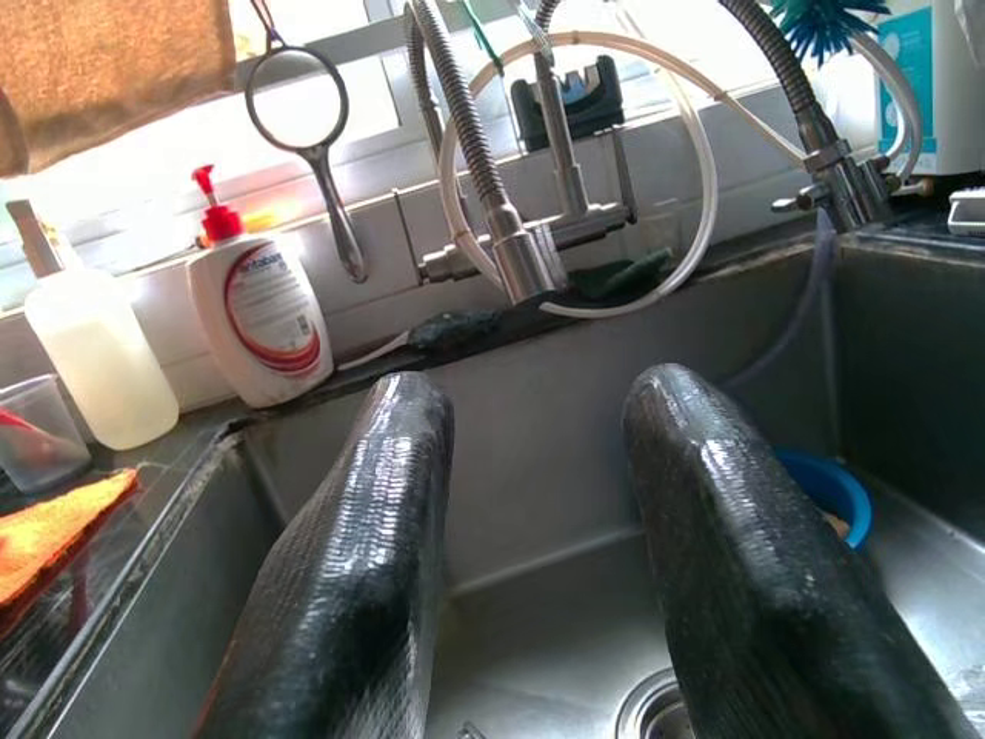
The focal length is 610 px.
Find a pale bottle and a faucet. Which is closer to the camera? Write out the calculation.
Pale bottle: pixel (90, 353), depth ≈ 46.4 cm
Faucet: pixel (528, 262), depth ≈ 28.6 cm
Depths: 28.6 < 46.4
Answer: faucet
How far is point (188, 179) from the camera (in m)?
0.553
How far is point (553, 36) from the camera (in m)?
0.442
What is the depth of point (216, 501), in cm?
40.8
